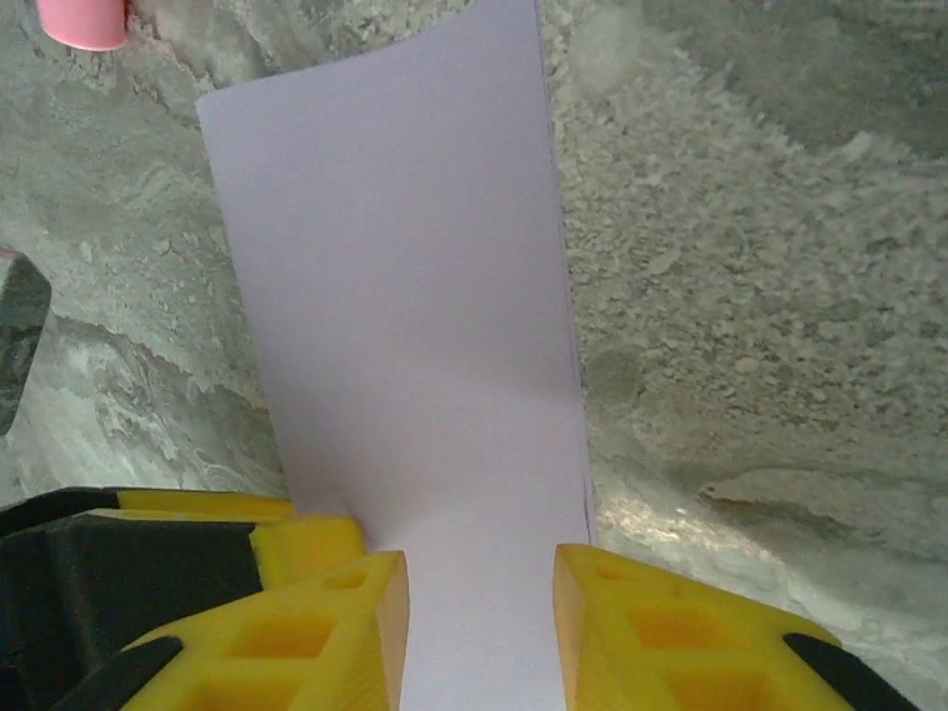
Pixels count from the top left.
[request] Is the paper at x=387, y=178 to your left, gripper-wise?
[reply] Yes.
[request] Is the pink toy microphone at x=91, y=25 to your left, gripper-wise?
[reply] Yes.
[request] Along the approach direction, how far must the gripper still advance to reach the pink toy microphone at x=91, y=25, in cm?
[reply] 13
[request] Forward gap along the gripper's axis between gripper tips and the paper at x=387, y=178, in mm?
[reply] 63
